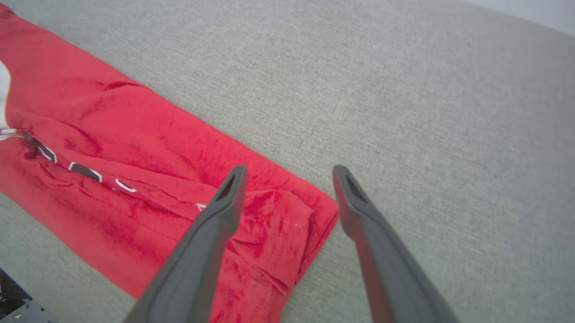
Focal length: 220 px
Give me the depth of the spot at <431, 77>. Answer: about 8.1 inches
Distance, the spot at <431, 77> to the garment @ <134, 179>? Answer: about 11.0 inches
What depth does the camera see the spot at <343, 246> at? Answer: about 6.2 inches
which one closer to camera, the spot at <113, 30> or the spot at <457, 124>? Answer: the spot at <457, 124>
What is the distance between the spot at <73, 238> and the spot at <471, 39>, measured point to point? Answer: about 16.3 inches
